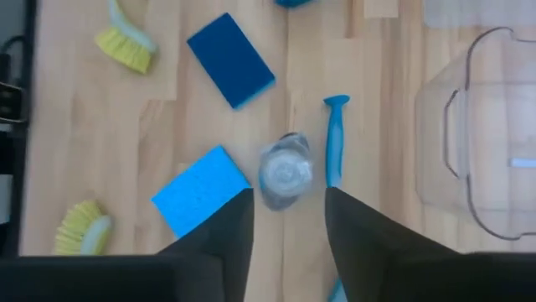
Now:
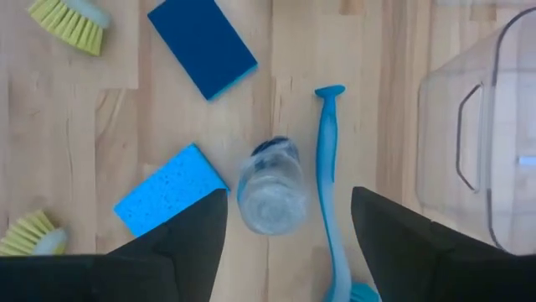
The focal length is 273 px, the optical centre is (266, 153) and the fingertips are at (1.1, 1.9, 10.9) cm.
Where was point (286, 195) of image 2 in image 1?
[297, 161]
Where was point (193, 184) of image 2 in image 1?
[219, 179]
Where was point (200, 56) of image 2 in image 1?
[228, 73]
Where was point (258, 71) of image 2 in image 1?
[275, 85]
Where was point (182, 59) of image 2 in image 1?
[214, 76]
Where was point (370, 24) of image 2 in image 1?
[370, 45]
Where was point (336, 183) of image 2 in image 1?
[343, 179]
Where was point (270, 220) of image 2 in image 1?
[284, 181]
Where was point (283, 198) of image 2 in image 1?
[295, 163]
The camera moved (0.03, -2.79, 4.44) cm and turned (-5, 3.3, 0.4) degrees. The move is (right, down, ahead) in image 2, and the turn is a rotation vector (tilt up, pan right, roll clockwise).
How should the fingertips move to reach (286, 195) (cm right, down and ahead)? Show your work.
Same point in image 1: (297, 161)
Lens distortion: small
With the camera's turn undone = (297, 161) rotated by (5, -3.3, -0.4) degrees = (281, 137)
Parallax in y = 137 - 195 = -58 px
Pixels from centre = 137 - 153 = -16 px
Depth = (focal length * move down - pixels from centre * move ahead) / parallax = (273 * (-2.79) - (-16) * 4.44) / (-58) = (-761.67 - (-71.04)) / (-58) = -690.63 / (-58) = 11.9 cm
Right of the camera = (x - centre x) * depth / focal length = (286 - 266) * 11.9 / 273 = 0.9 cm
Down from the camera = (y - centre y) * depth / focal length = (195 - 153) * 11.9 / 273 = 1.8 cm
From the fingertips = (right, down, depth) - fingertips = (0.9, 1.8, 11.9) - (1.1, 1.9, 10.9) = (-0.2, -0.1, 1.0) cm
Between the fingers? maybe
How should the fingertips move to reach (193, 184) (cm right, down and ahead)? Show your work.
Same point in image 1: (219, 179)
Lens distortion: small
With the camera's turn undone = (219, 179) rotated by (5, -3.3, -0.4) degrees = (203, 156)
Parallax in y = 156 - 184 = -28 px
Pixels from centre = 156 - 153 = 3 px
Depth = (focal length * move down - pixels from centre * move ahead) / parallax = (273 * (-2.79) - 3 * 4.44) / (-28) = (-761.67 - 13.32) / (-28) = -774.99 / (-28) = 27.7 cm
Right of the camera = (x - centre x) * depth / focal length = (193 - 266) * 27.7 / 273 = -7.4 cm
Down from the camera = (y - centre y) * depth / focal length = (184 - 153) * 27.7 / 273 = 3.1 cm
From the fingertips = (right, down, depth) - fingertips = (-7.4, 3.1, 27.7) - (1.1, 1.9, 10.9) = (-8.5, 1.2, 16.8) cm
Between the fingers? no
